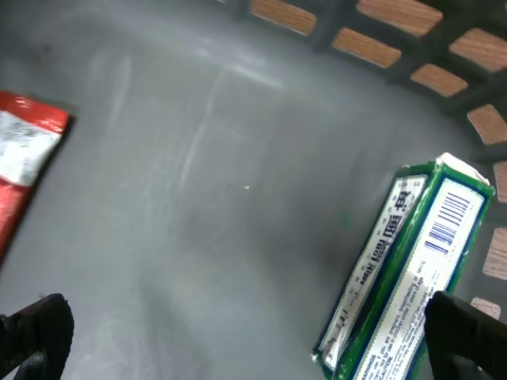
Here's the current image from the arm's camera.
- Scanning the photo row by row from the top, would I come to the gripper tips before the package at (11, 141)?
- no
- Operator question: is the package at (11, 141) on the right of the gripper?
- no
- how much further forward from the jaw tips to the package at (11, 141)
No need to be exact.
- 6 cm
